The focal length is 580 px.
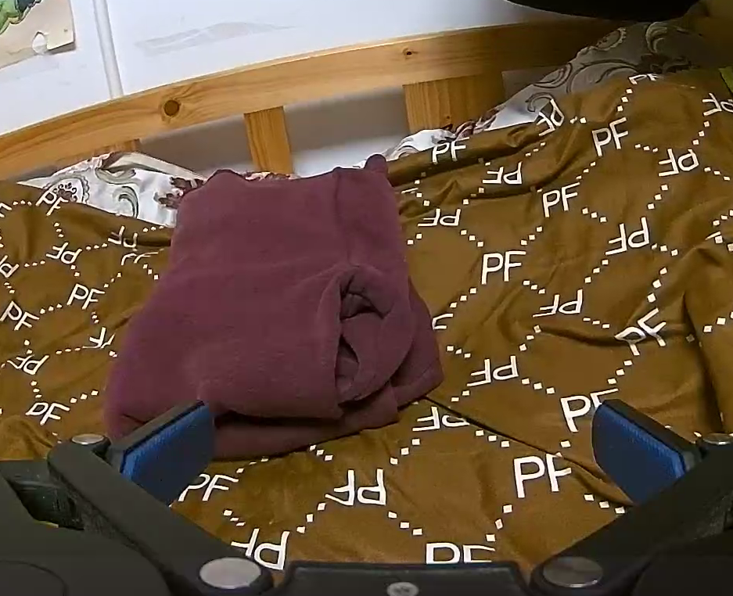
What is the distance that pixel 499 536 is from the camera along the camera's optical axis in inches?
10.34

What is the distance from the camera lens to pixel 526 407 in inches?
12.32

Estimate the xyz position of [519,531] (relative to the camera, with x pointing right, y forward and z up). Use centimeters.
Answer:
(7.1, 25.7, -11.2)

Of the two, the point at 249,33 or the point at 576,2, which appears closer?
the point at 576,2

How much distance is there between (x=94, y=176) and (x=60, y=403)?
33.7 cm

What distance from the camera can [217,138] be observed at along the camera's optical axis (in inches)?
26.43

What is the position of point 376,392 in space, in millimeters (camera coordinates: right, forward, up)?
(5, 331, -54)

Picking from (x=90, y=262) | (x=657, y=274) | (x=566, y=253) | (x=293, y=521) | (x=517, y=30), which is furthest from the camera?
(x=517, y=30)

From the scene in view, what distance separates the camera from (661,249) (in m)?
0.35

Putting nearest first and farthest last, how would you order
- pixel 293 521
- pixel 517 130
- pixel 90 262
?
pixel 293 521, pixel 517 130, pixel 90 262

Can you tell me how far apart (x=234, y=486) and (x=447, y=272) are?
219 mm

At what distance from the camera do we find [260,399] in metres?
0.31

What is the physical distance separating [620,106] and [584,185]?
2.97 inches

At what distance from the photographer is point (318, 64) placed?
2.051 ft

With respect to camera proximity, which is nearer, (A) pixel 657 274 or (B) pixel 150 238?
(A) pixel 657 274

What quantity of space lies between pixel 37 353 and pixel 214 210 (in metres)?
0.20

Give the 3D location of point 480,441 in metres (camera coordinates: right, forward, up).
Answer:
(0.061, 0.310, -0.079)

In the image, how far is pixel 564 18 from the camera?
62.9 centimetres

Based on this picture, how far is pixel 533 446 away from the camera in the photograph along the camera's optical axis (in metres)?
0.29

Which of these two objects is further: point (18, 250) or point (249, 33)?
point (249, 33)

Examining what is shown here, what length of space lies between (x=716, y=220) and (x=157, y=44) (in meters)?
0.66

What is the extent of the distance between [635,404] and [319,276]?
20.9 centimetres

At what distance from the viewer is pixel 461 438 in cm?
31.6
